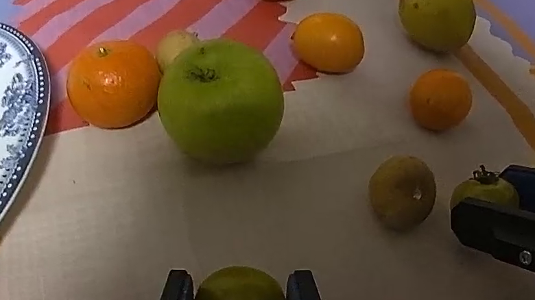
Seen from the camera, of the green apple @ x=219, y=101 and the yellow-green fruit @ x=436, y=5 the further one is the yellow-green fruit.
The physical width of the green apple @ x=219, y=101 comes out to 4.7 cm.
